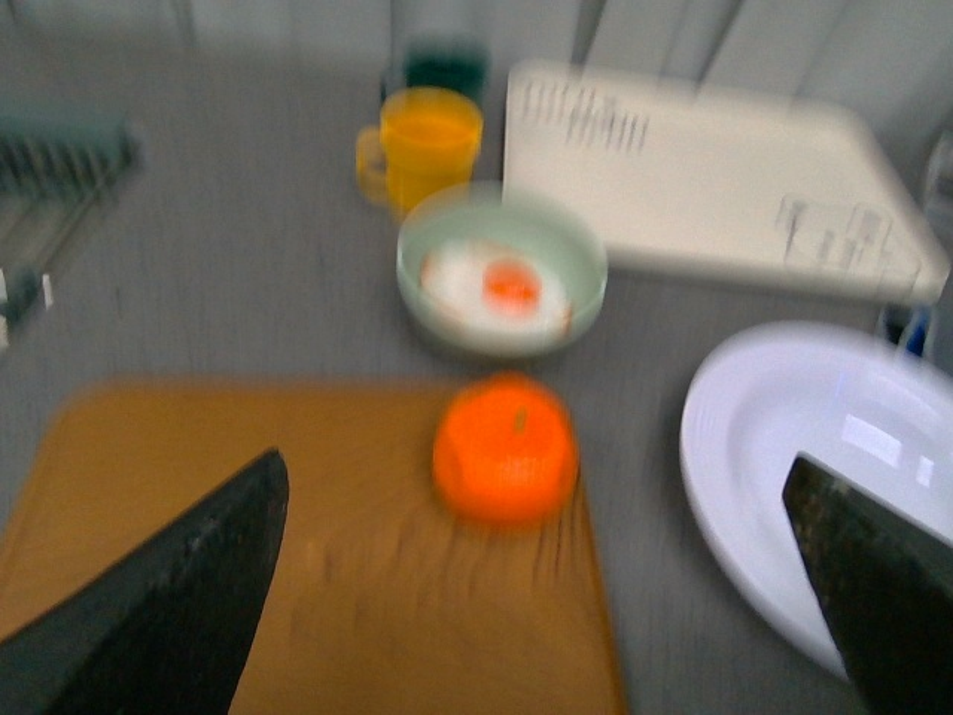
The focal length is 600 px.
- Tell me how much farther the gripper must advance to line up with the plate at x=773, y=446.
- 22.2 centimeters
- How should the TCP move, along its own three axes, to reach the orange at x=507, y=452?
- right 0.5 centimeters, down 11.1 centimeters, forward 14.7 centimeters
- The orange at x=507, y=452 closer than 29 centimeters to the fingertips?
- yes
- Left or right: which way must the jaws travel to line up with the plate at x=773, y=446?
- right
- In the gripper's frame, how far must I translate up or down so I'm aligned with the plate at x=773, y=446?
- down 16.6 centimeters
